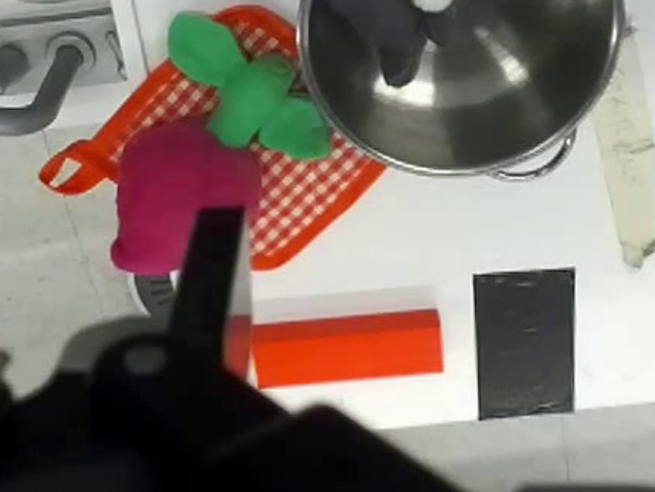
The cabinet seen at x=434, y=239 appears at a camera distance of 20.5 inches.
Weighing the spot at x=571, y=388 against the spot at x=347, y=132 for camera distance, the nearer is the spot at x=347, y=132.
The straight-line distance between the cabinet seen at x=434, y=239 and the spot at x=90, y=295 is 42.6 inches.
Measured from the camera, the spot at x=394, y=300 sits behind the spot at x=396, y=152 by 3.9 inches.
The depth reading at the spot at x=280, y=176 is 19.3 inches.
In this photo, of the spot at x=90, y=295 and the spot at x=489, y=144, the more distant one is the spot at x=90, y=295.
